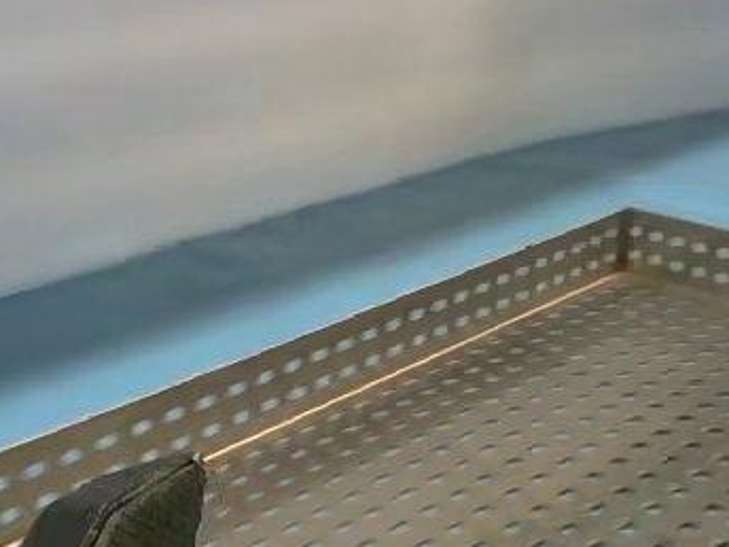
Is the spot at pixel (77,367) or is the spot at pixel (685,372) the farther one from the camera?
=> the spot at pixel (77,367)
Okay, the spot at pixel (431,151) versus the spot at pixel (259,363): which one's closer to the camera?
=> the spot at pixel (259,363)
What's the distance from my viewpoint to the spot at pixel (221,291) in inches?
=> 21.5 inches
